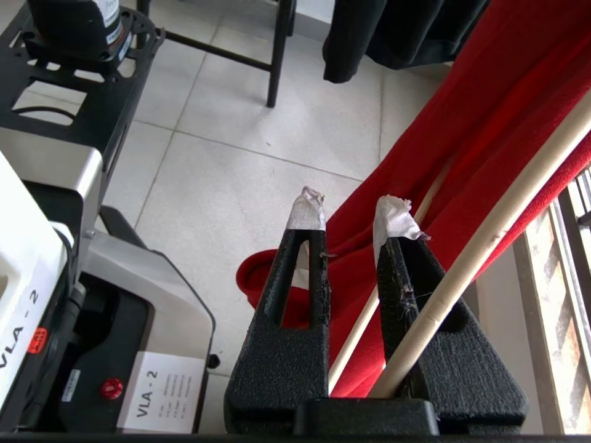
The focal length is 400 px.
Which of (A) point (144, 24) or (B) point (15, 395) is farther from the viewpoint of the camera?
(A) point (144, 24)

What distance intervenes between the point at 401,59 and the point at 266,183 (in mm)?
588

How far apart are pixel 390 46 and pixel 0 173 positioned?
0.54 m

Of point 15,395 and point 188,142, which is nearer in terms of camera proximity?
point 15,395

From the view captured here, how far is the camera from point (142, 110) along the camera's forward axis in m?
1.18

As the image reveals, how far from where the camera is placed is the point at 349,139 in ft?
4.25

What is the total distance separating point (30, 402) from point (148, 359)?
0.789 feet

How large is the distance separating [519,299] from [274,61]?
896 millimetres

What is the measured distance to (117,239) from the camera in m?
0.70

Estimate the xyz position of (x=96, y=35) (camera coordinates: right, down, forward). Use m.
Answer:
(-0.218, -0.205, 0.446)

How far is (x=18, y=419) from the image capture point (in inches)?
13.41

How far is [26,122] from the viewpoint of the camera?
16.50 inches

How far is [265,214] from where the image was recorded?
108.2 centimetres

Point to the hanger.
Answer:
(535,166)

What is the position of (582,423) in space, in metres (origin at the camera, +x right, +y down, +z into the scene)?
(0.508, 0.357, 0.669)

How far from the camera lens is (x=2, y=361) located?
30.2 cm

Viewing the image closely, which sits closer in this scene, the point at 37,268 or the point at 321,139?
the point at 37,268

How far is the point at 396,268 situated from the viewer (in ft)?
0.29
